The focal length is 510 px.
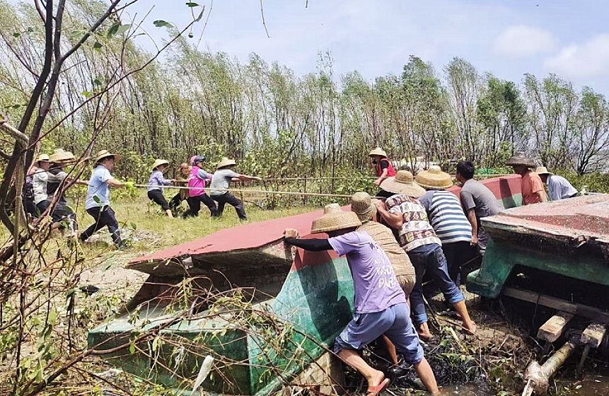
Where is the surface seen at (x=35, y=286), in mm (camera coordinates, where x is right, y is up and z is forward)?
(-1322, -437, 2521)

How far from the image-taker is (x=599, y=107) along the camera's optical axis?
16438 millimetres

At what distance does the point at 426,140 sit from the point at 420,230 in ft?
30.7

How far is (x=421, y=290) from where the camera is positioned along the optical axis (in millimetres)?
4602

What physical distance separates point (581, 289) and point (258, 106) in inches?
437

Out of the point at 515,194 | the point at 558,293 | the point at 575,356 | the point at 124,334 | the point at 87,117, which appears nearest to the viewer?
the point at 124,334

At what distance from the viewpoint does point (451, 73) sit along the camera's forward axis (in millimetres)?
15883

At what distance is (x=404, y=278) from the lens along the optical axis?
13.5 ft

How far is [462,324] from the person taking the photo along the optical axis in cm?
475

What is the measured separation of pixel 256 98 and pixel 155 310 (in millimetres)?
11432

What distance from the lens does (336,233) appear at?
12.6 ft

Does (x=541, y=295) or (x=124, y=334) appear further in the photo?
(x=541, y=295)

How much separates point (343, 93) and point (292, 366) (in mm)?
11215

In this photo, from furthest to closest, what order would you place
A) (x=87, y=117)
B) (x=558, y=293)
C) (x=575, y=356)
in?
(x=87, y=117), (x=558, y=293), (x=575, y=356)

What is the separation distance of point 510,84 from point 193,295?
622 inches

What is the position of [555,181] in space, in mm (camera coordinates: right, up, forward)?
(3485, 231, 7117)

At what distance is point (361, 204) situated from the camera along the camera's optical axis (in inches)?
161

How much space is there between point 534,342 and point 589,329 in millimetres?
635

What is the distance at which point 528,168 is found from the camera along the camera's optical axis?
679cm

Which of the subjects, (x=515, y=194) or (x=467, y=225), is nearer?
(x=467, y=225)

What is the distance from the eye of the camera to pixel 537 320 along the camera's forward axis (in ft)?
16.5

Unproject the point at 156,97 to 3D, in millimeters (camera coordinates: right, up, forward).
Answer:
(-4333, 2934, 15031)

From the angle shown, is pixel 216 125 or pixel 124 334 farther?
pixel 216 125
